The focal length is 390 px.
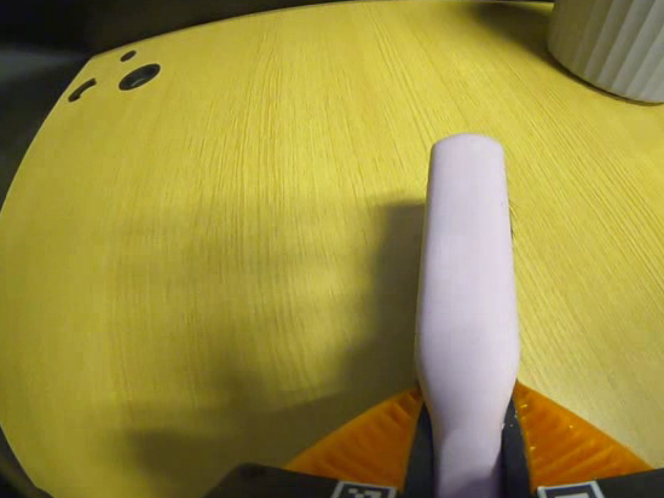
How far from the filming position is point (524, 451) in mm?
87

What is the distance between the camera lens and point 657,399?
12.9cm

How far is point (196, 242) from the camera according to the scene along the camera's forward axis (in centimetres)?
21.1

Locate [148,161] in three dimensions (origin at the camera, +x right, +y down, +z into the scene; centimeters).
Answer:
(-13.7, -6.3, 24.9)

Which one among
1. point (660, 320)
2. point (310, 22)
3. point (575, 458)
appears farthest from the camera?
point (310, 22)

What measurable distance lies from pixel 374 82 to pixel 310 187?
11.7 centimetres

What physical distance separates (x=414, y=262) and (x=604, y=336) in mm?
107

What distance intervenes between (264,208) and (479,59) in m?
0.23

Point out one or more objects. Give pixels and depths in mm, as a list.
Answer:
- pale pink plastic broom handle (466,278): 121 mm

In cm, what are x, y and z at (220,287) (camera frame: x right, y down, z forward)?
(-5.9, 2.3, 19.6)

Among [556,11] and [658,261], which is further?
[556,11]

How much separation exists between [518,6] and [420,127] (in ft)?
0.96

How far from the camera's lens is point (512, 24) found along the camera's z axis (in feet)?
1.02

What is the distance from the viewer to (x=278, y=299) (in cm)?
18.9

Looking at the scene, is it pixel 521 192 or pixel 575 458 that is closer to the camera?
pixel 575 458

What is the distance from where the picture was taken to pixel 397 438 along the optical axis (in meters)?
0.10

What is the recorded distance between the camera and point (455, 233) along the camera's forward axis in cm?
13.0

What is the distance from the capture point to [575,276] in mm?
172
